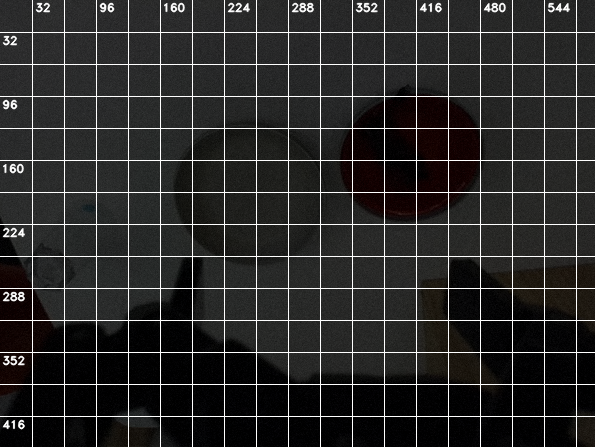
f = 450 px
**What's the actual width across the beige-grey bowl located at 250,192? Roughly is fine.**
22 cm

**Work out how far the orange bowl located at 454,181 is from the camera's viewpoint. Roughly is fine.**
58 cm

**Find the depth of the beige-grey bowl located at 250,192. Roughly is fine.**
69 cm

